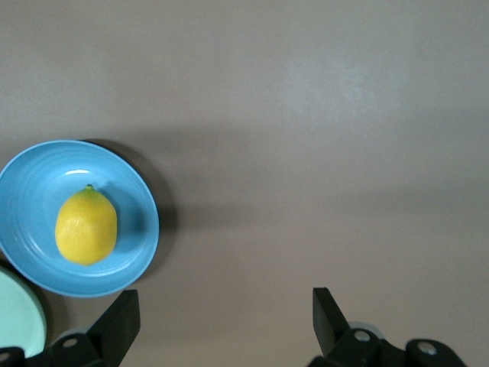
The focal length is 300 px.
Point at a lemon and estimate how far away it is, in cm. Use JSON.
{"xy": [86, 227], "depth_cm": 31.5}
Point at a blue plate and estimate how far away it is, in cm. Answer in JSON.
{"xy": [38, 176], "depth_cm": 35.3}
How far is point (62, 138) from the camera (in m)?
0.354
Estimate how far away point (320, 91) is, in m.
0.345
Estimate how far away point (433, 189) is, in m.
0.372
